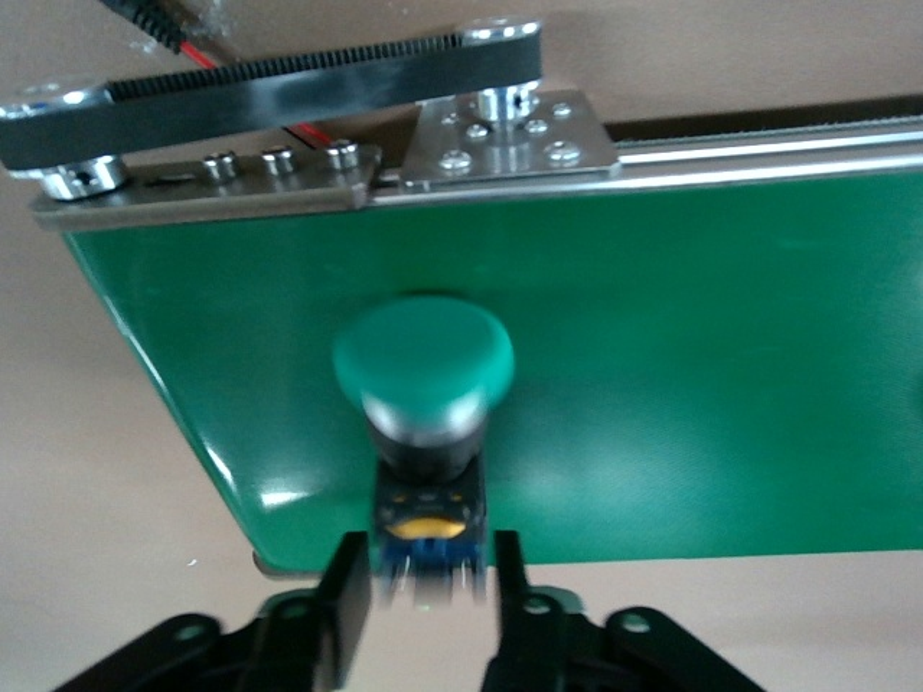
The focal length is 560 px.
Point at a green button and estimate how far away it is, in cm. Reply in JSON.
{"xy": [418, 353], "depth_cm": 13.0}
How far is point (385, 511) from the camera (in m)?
0.132
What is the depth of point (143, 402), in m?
0.259
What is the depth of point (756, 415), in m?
0.160
